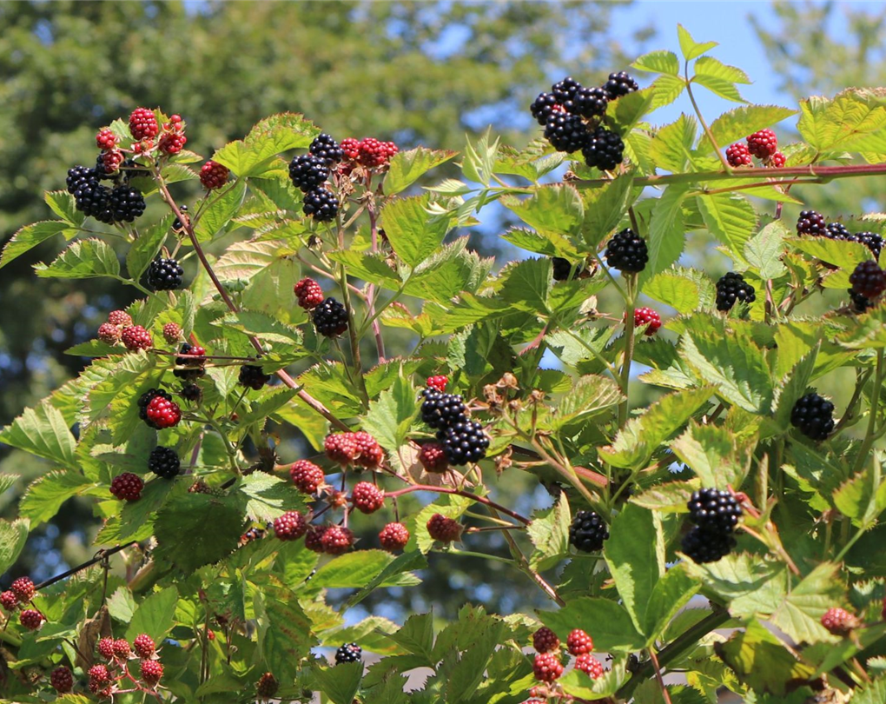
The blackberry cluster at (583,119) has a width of 1.7 in.
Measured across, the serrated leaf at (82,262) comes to 0.9 in.
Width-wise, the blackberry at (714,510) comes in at 0.8 in.
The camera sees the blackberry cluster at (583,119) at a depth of 31.7 in.
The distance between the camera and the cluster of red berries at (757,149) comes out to 36.3 in.
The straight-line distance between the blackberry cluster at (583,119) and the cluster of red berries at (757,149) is 6.1 in.
